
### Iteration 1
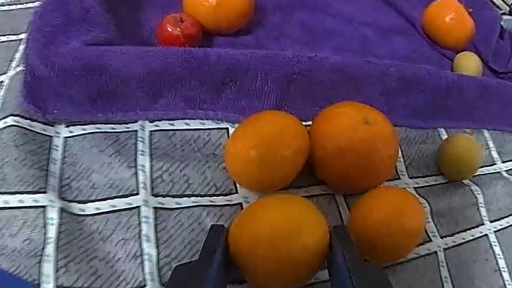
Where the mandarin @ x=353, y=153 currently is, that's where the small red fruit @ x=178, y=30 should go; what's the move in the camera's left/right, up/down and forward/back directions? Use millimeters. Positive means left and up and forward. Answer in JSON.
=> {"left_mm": -82, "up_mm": -63, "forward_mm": -25}
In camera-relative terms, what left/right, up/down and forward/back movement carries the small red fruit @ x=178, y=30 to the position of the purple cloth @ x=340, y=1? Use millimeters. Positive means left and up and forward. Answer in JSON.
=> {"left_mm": -101, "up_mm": 55, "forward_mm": 88}
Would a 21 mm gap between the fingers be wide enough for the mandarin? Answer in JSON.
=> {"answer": false}

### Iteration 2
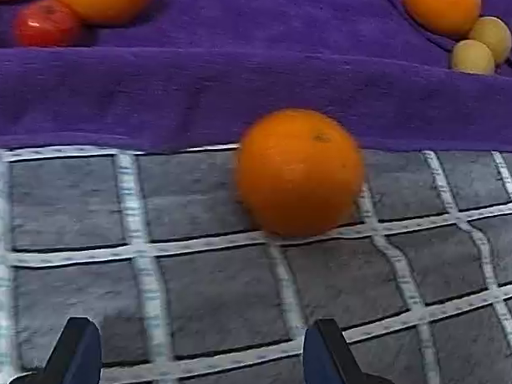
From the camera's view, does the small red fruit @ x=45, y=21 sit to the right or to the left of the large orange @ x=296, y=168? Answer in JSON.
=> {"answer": "left"}
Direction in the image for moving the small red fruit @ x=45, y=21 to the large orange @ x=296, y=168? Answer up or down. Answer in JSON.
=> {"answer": "down"}
